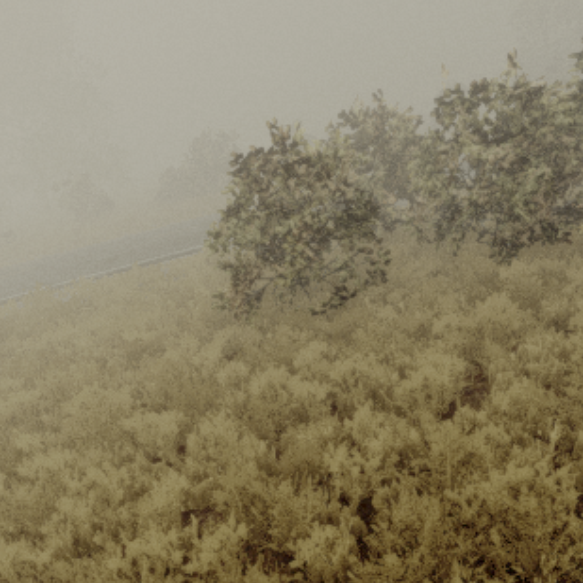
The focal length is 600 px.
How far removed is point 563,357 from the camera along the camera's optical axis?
6.91 m

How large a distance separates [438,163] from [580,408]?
20.9 ft

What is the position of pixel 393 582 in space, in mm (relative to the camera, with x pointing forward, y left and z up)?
(3857, -684, -1959)

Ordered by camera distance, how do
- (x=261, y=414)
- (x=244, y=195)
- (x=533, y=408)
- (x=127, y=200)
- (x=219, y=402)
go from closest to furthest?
(x=533, y=408) → (x=261, y=414) → (x=219, y=402) → (x=244, y=195) → (x=127, y=200)

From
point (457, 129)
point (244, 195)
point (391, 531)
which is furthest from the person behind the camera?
point (457, 129)

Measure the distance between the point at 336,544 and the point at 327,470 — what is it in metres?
1.01

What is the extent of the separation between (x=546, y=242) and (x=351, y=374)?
4.41 metres

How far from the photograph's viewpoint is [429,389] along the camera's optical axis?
20.3ft

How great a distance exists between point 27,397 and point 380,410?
4.74 m

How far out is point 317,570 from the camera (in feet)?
14.0

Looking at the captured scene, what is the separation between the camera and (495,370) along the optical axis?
269 inches

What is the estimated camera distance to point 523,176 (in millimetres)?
10198

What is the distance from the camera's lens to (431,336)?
27.0 ft

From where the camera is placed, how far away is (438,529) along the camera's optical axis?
154 inches

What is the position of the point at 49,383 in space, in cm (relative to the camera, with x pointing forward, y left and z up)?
(843, 347, -135)

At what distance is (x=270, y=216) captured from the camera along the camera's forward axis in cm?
908

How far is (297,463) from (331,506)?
3.08 feet

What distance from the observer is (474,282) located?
31.4ft

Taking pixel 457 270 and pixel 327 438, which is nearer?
pixel 327 438

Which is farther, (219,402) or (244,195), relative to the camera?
(244,195)
